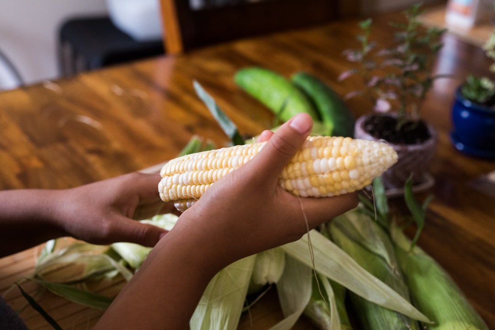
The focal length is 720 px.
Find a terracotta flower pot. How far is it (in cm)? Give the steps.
Location: (406, 157)
Edge pixels: (354, 131), (428, 175)
Apparent span = sqrt((428 - 354)**2 + (175 - 131)**2) = 86 px
Actual span ~ 9.8 cm
Depth = focal length * actual span / apparent span = 720 * 9.8 / 86 = 82.0 cm
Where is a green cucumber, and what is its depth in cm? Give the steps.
Location: (274, 92)
Edge pixels: (237, 72), (319, 119)
Apparent span = sqrt((319 - 237)**2 + (119 - 72)**2) = 95 px
Actual span ~ 13.2 cm
Depth = focal length * actual span / apparent span = 720 * 13.2 / 95 = 100.0 cm
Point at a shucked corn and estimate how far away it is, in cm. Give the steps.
Location: (295, 178)
Edge pixels: (162, 178), (396, 160)
Apparent span = sqrt((396 - 162)**2 + (178 - 160)**2) = 235 px
Actual span ~ 18.8 cm
Depth = focal length * actual span / apparent span = 720 * 18.8 / 235 = 57.6 cm
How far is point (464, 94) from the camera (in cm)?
87.6
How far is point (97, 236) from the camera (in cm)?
65.8
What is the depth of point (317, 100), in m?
0.96
